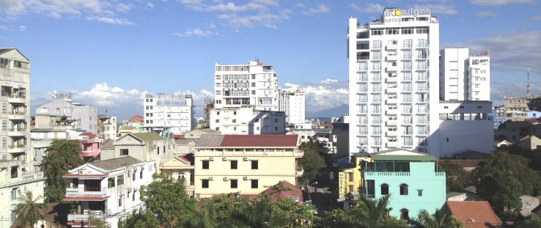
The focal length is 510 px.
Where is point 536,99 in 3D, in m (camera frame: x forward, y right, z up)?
(76.88, 39.88, 2.19)

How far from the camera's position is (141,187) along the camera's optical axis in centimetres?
3044

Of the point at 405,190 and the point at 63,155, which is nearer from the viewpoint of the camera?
the point at 405,190

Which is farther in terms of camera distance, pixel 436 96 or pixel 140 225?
pixel 436 96

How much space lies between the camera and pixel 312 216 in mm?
25109

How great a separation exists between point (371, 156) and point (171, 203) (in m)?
16.0

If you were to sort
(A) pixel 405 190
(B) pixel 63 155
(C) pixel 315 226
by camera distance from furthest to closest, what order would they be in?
(B) pixel 63 155 → (A) pixel 405 190 → (C) pixel 315 226

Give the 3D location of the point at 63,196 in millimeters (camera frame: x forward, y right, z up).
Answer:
(43031, -17350, -6879)

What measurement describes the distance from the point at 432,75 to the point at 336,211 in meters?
47.4

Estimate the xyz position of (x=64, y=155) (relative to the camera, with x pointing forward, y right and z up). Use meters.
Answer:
(44.19, -17.75, -3.53)

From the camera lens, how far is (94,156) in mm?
56812

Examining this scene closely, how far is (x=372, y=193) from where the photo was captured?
3616cm

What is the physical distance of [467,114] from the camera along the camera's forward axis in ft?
238

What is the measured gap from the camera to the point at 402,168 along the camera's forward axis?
3606 centimetres

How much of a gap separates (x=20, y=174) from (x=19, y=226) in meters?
4.62

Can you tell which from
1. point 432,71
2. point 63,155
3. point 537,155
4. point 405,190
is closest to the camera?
point 405,190

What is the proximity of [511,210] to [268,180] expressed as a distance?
19036 mm

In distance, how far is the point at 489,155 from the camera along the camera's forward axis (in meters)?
56.3

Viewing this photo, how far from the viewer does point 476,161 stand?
57.1m

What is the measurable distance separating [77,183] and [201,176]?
10.3 meters

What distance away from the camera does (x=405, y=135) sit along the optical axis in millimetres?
69062

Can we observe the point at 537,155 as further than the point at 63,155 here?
Yes

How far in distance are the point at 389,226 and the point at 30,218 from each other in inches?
1048
